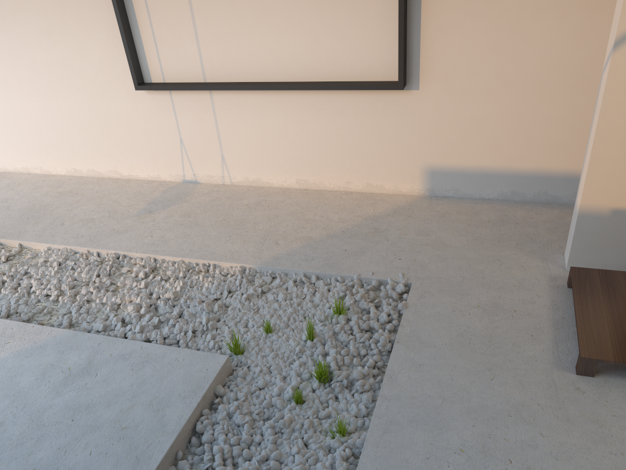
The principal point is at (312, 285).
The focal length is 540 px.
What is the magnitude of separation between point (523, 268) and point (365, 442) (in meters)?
1.47

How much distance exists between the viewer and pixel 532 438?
2033mm

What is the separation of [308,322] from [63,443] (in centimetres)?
114

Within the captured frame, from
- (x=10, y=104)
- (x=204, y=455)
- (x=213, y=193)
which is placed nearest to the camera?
(x=204, y=455)

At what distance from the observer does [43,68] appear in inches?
165

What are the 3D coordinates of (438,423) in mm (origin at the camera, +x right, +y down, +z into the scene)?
(495, 543, 2129)

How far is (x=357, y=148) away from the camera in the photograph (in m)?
3.76

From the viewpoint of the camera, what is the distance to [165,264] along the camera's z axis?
337cm

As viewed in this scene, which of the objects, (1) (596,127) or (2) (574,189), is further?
(2) (574,189)

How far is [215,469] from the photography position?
2.04m

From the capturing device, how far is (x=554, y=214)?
3422mm

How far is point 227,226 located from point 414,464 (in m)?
2.22

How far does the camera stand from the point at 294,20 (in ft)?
11.1

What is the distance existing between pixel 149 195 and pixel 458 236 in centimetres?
239

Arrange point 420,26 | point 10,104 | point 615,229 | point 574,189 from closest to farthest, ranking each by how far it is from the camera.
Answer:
point 615,229 < point 420,26 < point 574,189 < point 10,104

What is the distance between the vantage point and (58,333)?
2733mm

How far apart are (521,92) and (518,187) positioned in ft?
2.03

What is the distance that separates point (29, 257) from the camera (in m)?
3.64

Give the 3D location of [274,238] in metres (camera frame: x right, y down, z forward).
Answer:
(-0.25, -0.30, 3.47)

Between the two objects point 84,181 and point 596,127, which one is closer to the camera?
point 596,127

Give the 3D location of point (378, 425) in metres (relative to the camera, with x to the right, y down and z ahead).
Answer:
(0.26, 0.55, 2.15)

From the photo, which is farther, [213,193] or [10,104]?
[10,104]

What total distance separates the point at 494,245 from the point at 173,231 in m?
2.08
